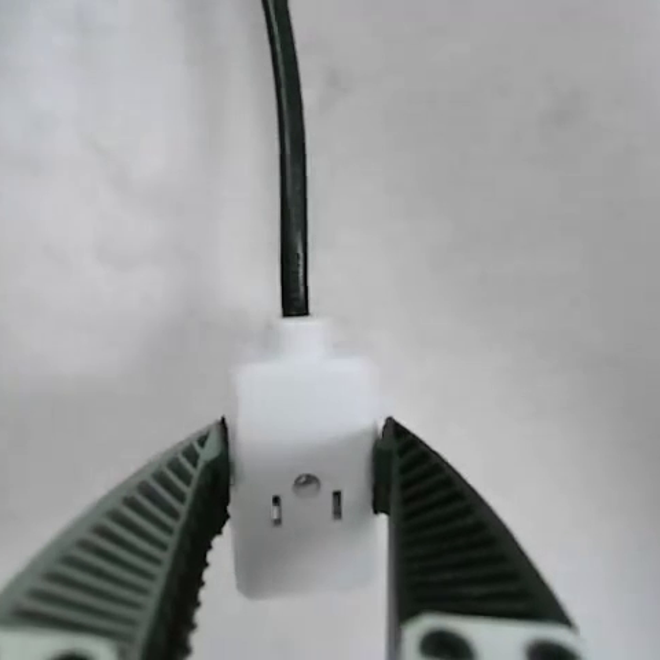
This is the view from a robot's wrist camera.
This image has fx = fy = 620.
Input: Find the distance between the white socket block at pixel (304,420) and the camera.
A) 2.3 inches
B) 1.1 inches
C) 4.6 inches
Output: C)
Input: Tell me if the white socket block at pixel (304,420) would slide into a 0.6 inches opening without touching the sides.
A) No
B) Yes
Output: A)
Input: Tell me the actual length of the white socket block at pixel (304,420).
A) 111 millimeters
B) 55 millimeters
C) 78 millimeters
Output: B)
